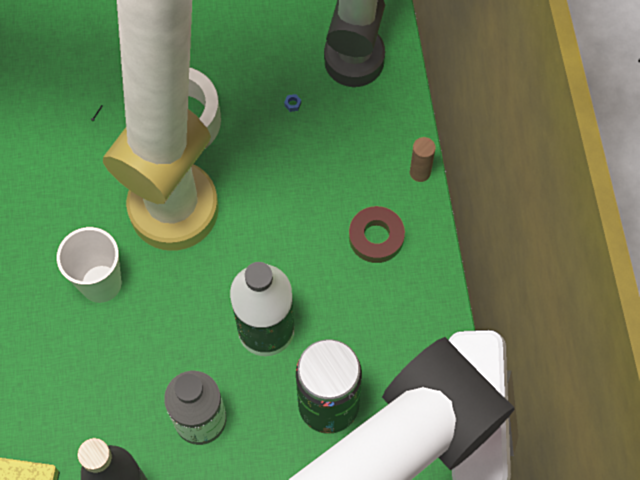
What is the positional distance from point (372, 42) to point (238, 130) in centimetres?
21.3

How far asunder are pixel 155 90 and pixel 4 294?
0.466 m

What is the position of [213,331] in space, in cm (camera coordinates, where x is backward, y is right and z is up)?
(-151.0, -12.9, -11.1)

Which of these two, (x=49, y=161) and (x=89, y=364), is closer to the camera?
(x=89, y=364)

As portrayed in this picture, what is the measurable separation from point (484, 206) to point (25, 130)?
0.716 metres

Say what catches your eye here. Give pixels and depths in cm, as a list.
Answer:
- bottle [195,407]: 135.3 cm
- cylinder [422,159]: 152.3 cm

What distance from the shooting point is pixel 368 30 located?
1530mm

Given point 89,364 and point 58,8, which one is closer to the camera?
point 89,364

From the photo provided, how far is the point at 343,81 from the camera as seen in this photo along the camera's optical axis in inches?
63.94

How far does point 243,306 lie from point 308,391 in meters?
0.123

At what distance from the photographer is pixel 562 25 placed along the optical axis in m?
1.365

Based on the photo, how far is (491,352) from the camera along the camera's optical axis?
120.8 centimetres

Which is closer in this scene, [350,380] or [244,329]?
[350,380]

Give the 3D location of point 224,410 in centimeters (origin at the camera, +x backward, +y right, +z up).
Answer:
(-143.9, -11.1, -19.7)

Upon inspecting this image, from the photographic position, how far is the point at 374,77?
1.628 m

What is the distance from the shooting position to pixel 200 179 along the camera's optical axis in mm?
1549

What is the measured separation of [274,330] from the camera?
1415mm

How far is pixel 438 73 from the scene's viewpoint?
2.216 metres
